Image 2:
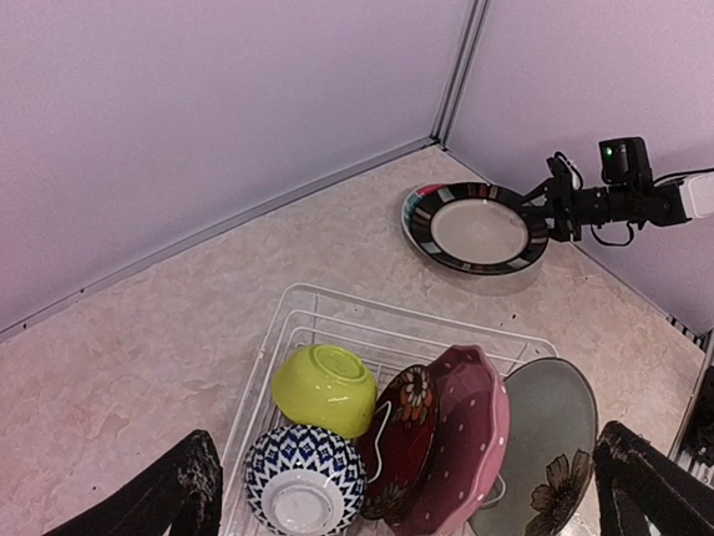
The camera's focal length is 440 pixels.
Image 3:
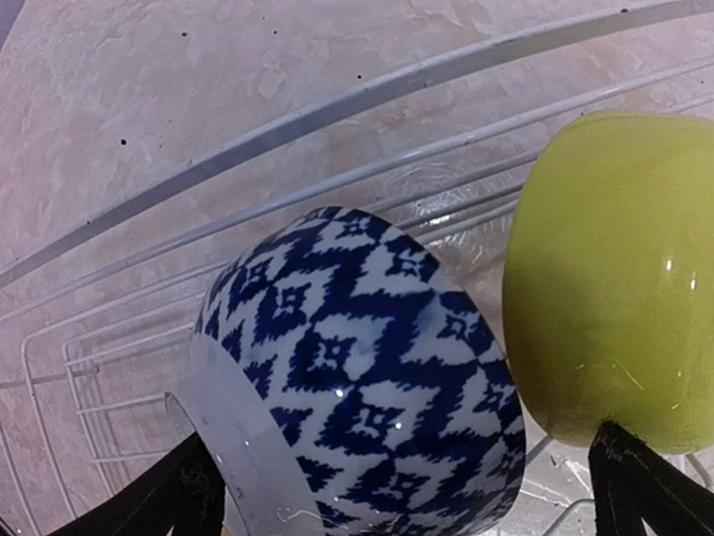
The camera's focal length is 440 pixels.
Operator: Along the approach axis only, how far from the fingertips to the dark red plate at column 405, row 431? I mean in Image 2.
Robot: 19.3 cm or so.
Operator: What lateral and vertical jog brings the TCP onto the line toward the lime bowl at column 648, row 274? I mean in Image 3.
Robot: Jog 5.0 cm to the right and 4.4 cm up.
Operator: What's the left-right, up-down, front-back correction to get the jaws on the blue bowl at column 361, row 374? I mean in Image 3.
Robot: The blue bowl at column 361, row 374 is 0.9 cm to the left, 2.7 cm up and 0.0 cm back.
